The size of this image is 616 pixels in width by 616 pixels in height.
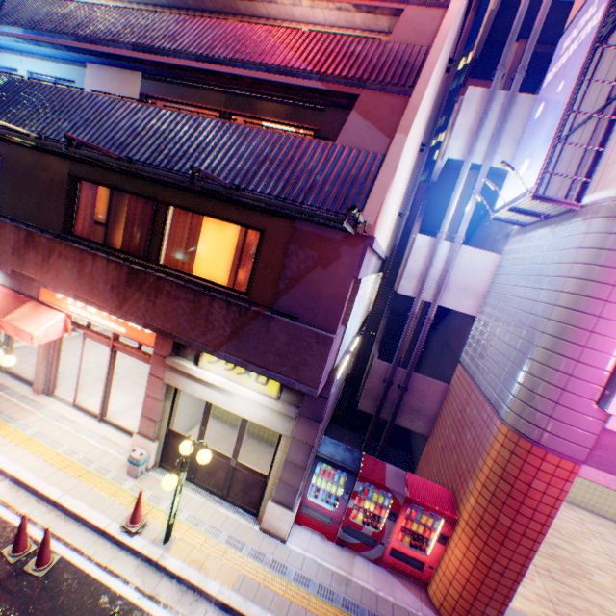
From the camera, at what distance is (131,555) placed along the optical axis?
20.8ft

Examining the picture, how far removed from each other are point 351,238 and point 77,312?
25.6 ft

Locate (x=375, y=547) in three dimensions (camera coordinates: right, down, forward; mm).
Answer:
(1627, 5733, 7383)

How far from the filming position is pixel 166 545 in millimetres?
6551

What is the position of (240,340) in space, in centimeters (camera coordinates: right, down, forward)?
(-133, 63, 603)

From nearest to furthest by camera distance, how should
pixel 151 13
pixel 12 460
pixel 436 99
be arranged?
pixel 12 460
pixel 151 13
pixel 436 99

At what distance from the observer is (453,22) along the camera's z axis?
7773 millimetres

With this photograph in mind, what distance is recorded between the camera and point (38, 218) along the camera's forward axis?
881cm

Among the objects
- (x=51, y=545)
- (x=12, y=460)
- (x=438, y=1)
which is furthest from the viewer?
(x=438, y=1)

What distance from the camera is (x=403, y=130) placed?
6.04 meters

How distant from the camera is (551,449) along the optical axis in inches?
220

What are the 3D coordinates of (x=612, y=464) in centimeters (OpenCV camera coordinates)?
(533, 274, 539)

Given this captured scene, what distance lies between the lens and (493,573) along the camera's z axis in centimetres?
611

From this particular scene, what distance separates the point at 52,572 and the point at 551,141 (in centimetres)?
1266

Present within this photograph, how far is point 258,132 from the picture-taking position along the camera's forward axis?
6477 mm

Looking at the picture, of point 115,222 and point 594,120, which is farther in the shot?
point 115,222

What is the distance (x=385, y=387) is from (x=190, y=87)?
11272mm

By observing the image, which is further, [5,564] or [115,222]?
[115,222]

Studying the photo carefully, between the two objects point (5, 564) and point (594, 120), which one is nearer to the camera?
point (5, 564)

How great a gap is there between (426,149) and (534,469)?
1055 cm

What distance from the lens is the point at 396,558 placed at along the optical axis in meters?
7.29

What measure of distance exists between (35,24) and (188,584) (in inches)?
608

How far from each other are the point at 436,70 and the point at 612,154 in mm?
4244
